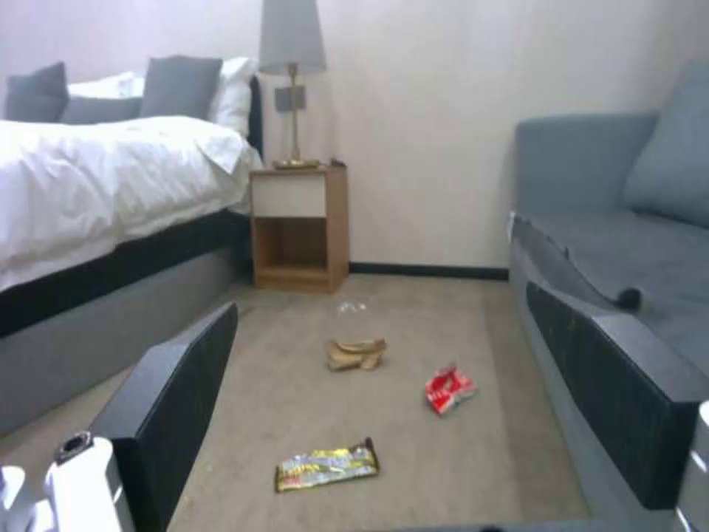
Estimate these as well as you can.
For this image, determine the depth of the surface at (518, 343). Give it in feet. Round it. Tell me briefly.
Maybe 4 ft.
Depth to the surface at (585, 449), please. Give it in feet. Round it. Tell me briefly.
The depth is 2 ft.
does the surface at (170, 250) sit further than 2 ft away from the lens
yes
